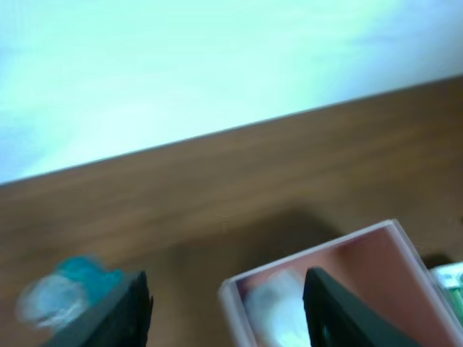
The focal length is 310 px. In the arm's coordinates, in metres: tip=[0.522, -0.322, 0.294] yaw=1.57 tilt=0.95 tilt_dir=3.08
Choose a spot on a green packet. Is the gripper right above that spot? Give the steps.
Green packet: at (459, 280)
Where the gripper would land: (207, 324)
Offset right in the image ≈ 0.304 m
Offset up in the image ≈ 0.049 m
Image right, in the arm's axes = (cos(yaw), sin(yaw)) = (cos(1.57), sin(1.57)) = (0.001, 1.000)
Image up, in the arm's axes = (-sin(yaw), cos(yaw)) = (-1.000, 0.001)
Move = offset right × image right + offset up × image up = 0.304 × (0.001, 1.000) + 0.049 × (-1.000, 0.001) = (-0.049, 0.304) m
Target = tip + move = (0.522, -0.322) + (-0.049, 0.304) = (0.473, -0.018) m
Length of the move = √((-0.049)² + 0.304²) = 0.308 m
Lined up (within 0.02 m)? 0.308 ≥ 0.02, so no
